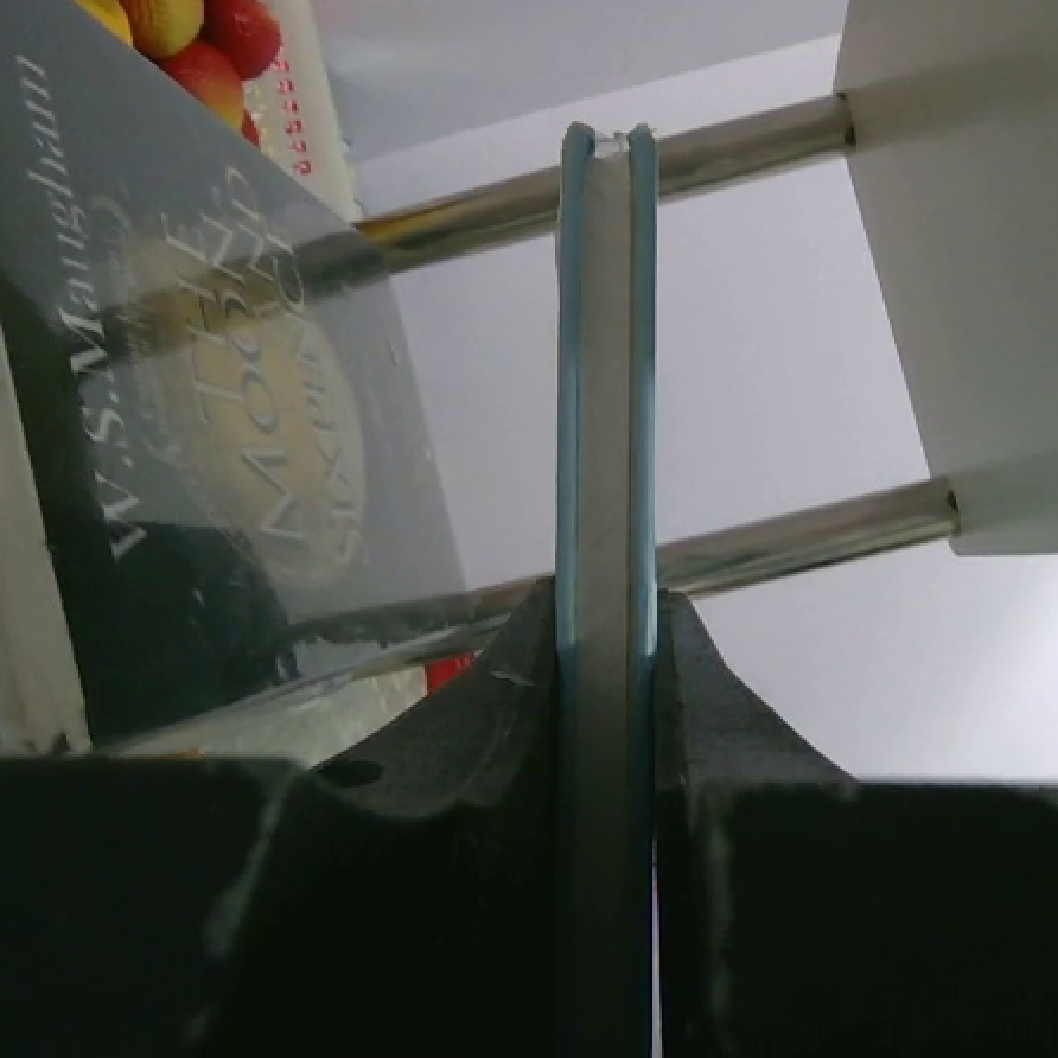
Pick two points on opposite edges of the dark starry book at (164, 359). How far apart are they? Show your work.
Physical size ≈ 14.5 cm
Opposite edges: (95, 25), (236, 703)
Size in pixels = √((236 − 95)² + (703 − 25)²) = 693 px
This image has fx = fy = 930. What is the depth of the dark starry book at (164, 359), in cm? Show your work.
Depth = focal length × physical size ÷ size in pixels = 930 × 14.5 ÷ 693 = 19.5 cm
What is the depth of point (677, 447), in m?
0.80
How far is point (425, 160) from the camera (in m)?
0.82
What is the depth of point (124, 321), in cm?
17.7
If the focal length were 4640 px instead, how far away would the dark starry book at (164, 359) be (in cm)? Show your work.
Depth = focal length × physical size ÷ size in pixels = 4640 × 14.5 ÷ 693 = 97.1 cm
